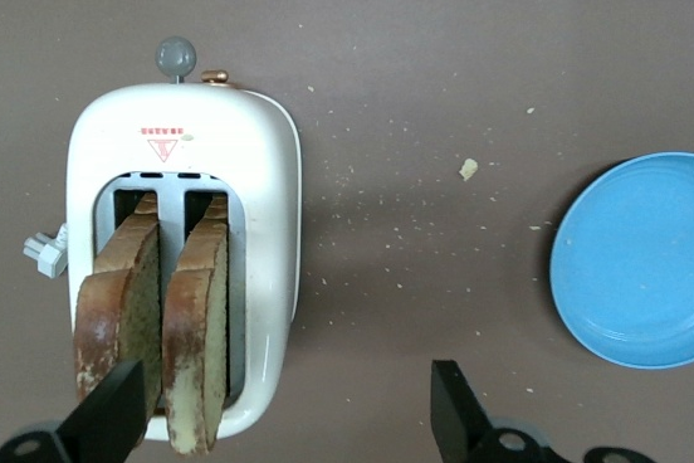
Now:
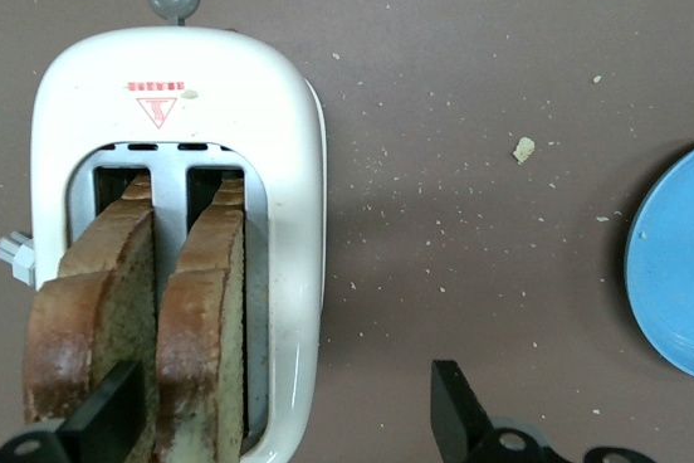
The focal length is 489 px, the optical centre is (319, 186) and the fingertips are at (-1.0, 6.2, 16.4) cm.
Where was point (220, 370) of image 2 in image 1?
[206, 339]
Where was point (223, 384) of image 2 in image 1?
[209, 350]
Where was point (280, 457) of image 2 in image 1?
[254, 412]
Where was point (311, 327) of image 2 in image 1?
[279, 313]
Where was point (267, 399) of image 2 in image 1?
[244, 367]
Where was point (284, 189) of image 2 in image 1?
[258, 208]
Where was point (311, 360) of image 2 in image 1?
[279, 338]
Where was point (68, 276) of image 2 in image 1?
[100, 272]
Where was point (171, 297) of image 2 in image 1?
[173, 288]
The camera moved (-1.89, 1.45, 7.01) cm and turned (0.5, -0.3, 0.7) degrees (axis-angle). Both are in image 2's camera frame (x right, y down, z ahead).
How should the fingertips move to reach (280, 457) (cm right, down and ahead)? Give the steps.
Match in image 1: (254, 412)
Lens distortion: small
With the camera's turn undone = (254, 412) rotated by (-0.5, 0.3, -0.7) degrees = (259, 418)
Shift in y = 418 - 457 = -39 px
Pixels from centre = 418 - 186 = 232 px
Depth = (focal length · move down - pixels from centre · move ahead) / shift = (489 · 1.45 - 232 · 7.01) / (-39) = (709.05 - 1626.32) / (-39) = -917.27 / (-39) = 23.5 cm
Right of the camera = (x - centre x) · depth / focal length = (280 - 319) · 23.5 / 489 = -1.9 cm
Down from the camera = (y - centre y) · depth / focal length = (457 - 186) · 23.5 / 489 = 13.0 cm
Offset = (right, down, depth) - fingertips = (-1.9, 13.0, 23.5) - (-1.0, 6.2, 16.4) = (-0.9, 6.8, 7.1) cm
Between the fingers? no
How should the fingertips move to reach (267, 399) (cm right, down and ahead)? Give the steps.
Match in image 1: (244, 367)
Lens distortion: small
With the camera's turn undone = (244, 367) rotated by (-0.5, 0.3, -0.7) degrees = (249, 373)
Shift in y = 373 - 399 = -26 px
Pixels from centre = 373 - 186 = 187 px
Depth = (focal length · move down - pixels from centre · move ahead) / shift = (489 · 1.45 - 187 · 7.01) / (-26) = (709.05 - 1310.87) / (-26) = -601.82 / (-26) = 23.1 cm
Right of the camera = (x - centre x) · depth / focal length = (267 - 319) · 23.1 / 489 = -2.5 cm
Down from the camera = (y - centre y) · depth / focal length = (399 - 186) · 23.1 / 489 = 10.1 cm
Offset = (right, down, depth) - fingertips = (-2.5, 10.1, 23.1) - (-1.0, 6.2, 16.4) = (-1.5, 3.9, 6.7) cm
Between the fingers? no
